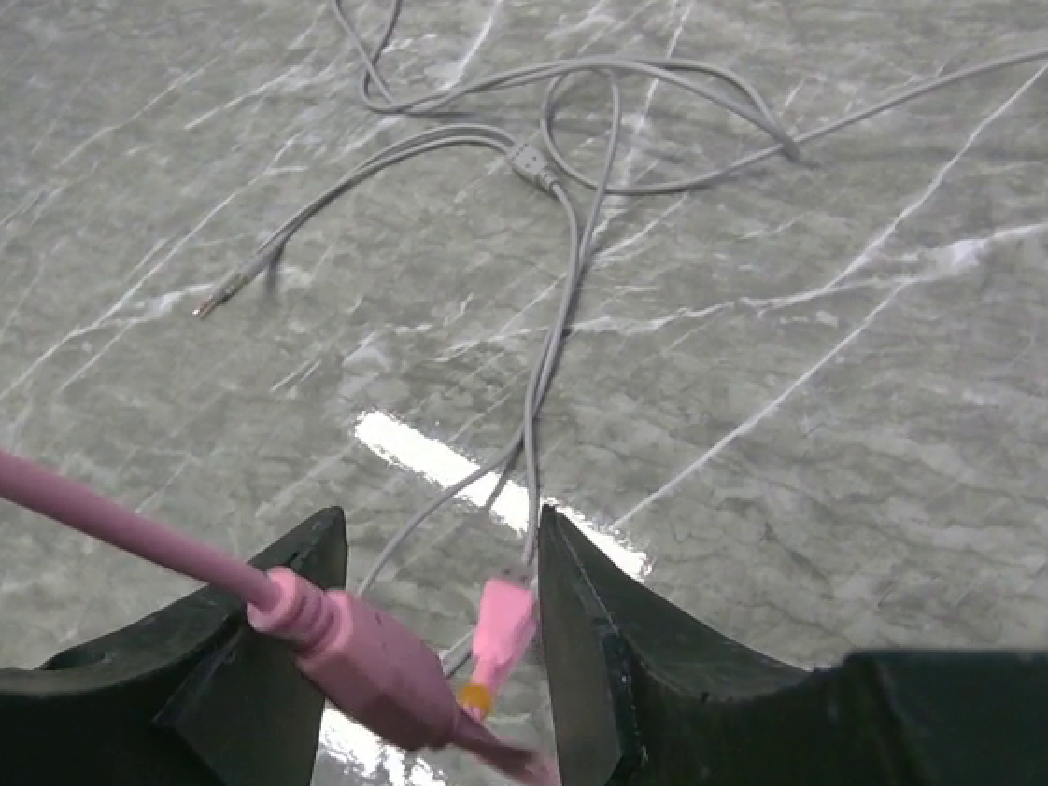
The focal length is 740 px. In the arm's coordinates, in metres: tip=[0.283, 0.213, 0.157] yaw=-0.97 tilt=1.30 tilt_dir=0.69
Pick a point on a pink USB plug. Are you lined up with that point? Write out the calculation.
Pink USB plug: pixel (507, 626)
Where the gripper would land if it went straight down: (583, 632)
Offset right in the picture ≈ -0.022 m
Offset up in the picture ≈ -0.001 m
Picture right, in the arm's axes = (cos(yaw), sin(yaw)) = (cos(-0.97), sin(-0.97)) = (0.565, -0.825)
Picture up, in the arm's axes = (-sin(yaw), cos(yaw)) = (0.825, 0.565)
Move = offset right × picture right + offset up × picture up = -0.022 × (0.565, -0.825) + (-0.001) × (0.825, 0.565) = (-0.013, 0.018) m
Goal = tip + move = (0.283, 0.213) + (-0.013, 0.018) = (0.270, 0.231) m
Length of the move = √((-0.013)² + 0.018²) = 0.022 m
Lined up (within 0.02 m)? 0.022 ≥ 0.02, so no
